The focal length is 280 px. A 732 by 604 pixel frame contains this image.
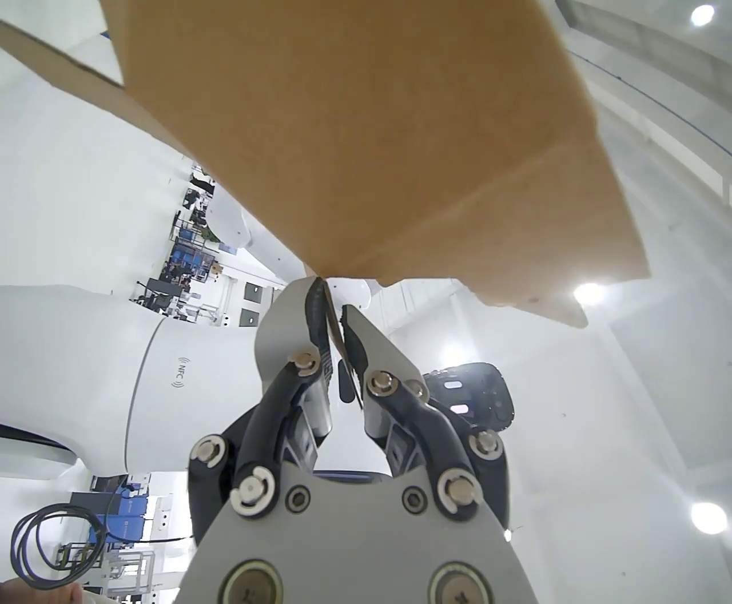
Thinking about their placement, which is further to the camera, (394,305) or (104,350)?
(394,305)

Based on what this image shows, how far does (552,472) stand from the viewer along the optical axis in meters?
3.33

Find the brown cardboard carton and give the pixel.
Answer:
(367, 143)

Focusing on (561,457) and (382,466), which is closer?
(382,466)

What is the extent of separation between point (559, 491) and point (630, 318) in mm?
2421

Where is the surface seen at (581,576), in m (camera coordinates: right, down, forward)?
(2.444, 2.900, 2.589)

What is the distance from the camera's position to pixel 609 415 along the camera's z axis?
3.13 meters

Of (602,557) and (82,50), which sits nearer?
(82,50)

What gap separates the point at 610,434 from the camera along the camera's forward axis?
9.928 feet

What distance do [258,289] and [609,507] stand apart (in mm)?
7038

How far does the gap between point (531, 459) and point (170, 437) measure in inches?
180.66

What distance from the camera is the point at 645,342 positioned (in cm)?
318.7

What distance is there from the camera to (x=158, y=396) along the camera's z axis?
31.3 cm

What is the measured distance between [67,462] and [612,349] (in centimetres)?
486.2

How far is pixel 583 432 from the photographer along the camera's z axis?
3.26 meters

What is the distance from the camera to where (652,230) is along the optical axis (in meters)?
3.36

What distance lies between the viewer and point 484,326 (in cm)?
496.7

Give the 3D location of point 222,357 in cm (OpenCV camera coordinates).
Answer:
(-18.4, 6.6, 37.3)
